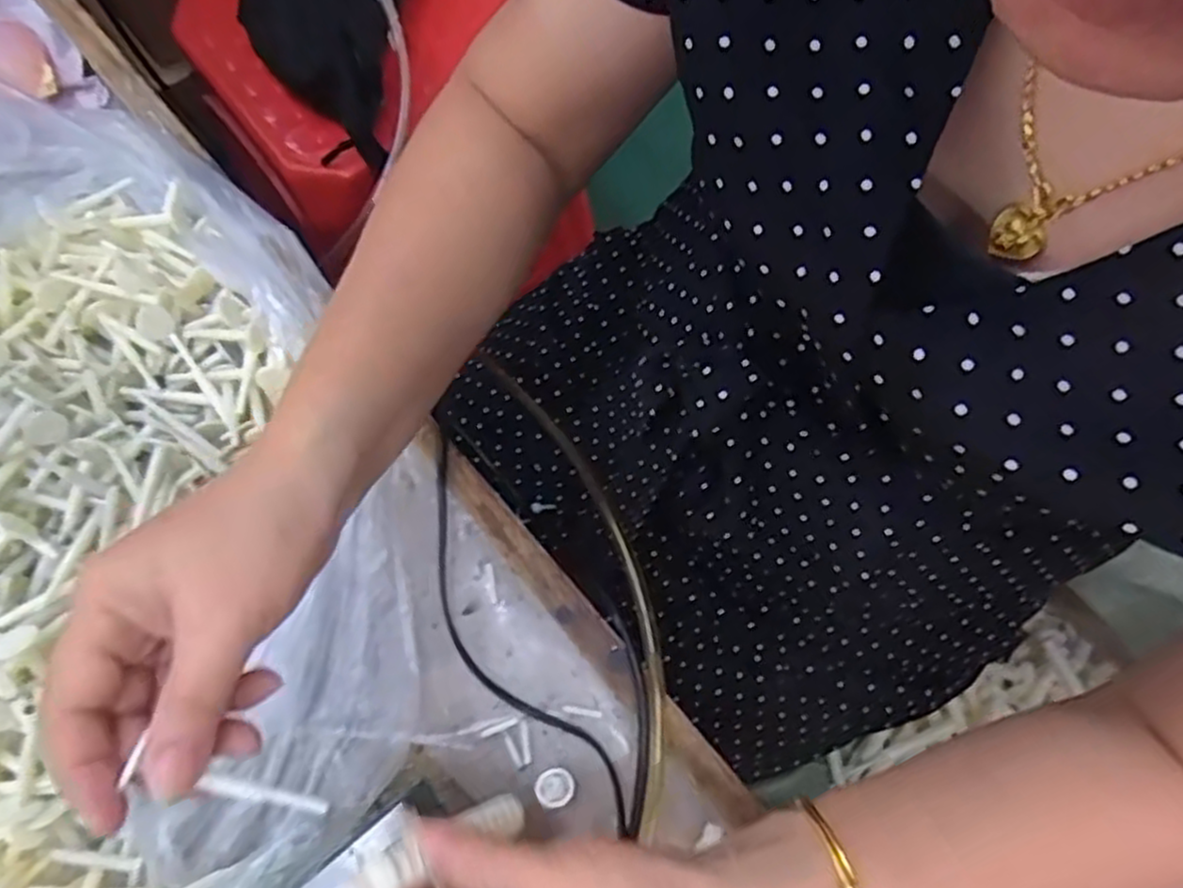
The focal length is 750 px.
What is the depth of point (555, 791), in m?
0.386
